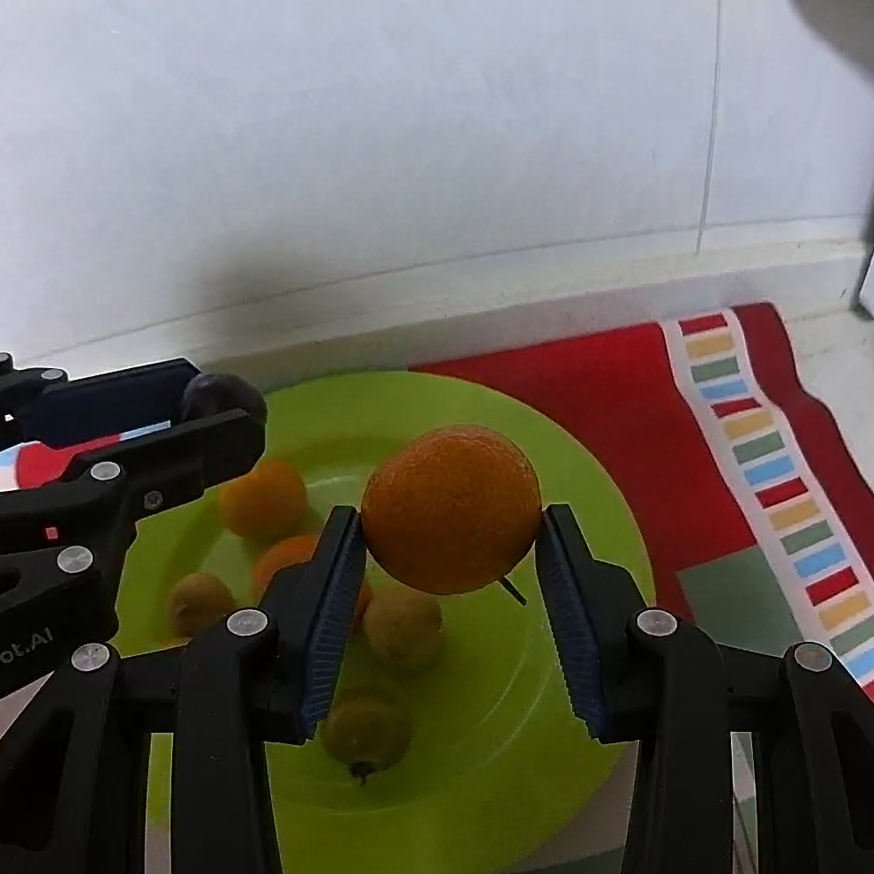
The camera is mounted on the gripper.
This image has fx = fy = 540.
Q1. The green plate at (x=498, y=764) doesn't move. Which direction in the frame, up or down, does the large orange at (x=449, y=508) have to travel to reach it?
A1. down

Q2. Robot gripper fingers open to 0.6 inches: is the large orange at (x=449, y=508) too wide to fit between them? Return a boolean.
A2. True

